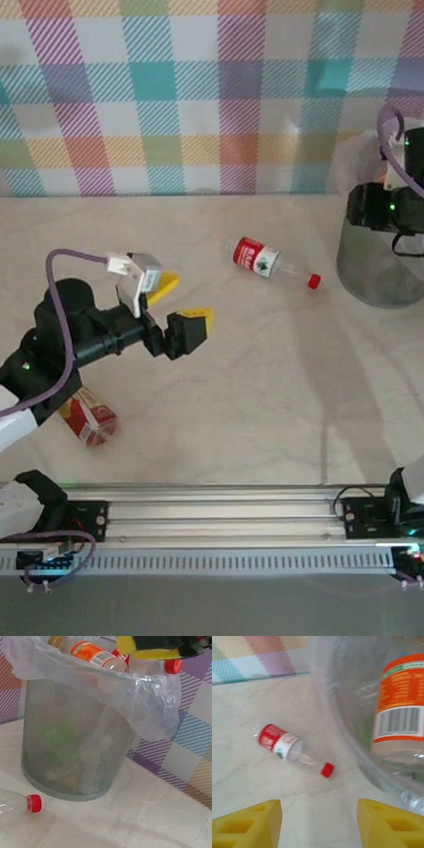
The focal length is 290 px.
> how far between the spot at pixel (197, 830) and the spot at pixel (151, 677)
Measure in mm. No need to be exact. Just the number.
353
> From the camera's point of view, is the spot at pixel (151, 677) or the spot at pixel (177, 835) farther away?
spot at pixel (177, 835)
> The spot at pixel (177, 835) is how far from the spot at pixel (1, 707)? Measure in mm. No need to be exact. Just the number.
536
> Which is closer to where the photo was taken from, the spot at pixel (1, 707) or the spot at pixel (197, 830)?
spot at pixel (197, 830)
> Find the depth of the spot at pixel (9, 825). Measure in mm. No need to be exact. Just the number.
479
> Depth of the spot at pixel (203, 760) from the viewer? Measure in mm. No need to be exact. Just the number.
748
